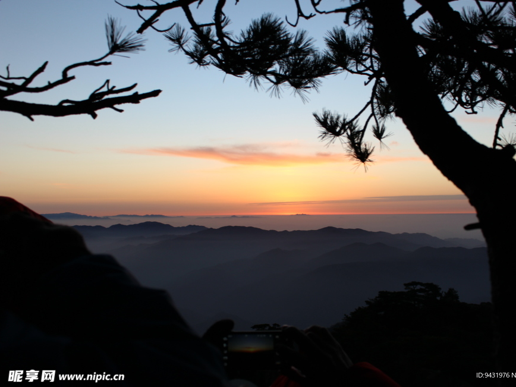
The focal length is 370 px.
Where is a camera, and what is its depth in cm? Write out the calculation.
Pixel: (252, 350)
Edge pixels: (223, 354), (289, 343)
Span in pixels = sqrt((289 - 223)^2 + (354 - 343)^2) = 67 px
Physical span: about 9.5 cm
Depth = focal length * physical span / span in pixels = 370 * 9.5 / 67 = 52.5 cm
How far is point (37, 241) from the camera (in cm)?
37.0
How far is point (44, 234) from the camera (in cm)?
37.1
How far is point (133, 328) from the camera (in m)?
0.344
